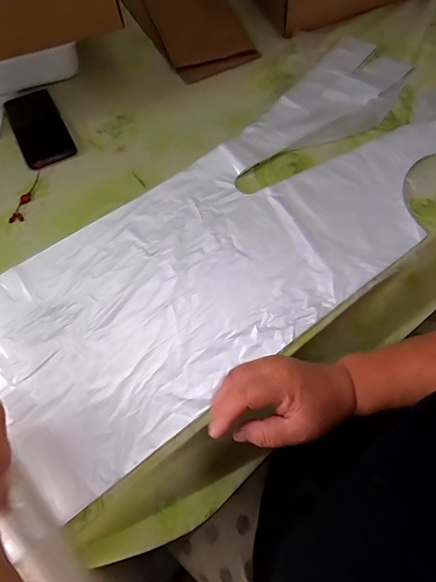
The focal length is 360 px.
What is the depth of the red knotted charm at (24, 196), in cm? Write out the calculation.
Edges: (40, 171), (14, 222)
True size: about 8.5 cm
Size in the image = sqrt((40 - 14)^2 + (222 - 171)^2) = 57 px
Distance = focal length * true size / size in the image = 360 * 8.5 / 57 = 53.7 cm
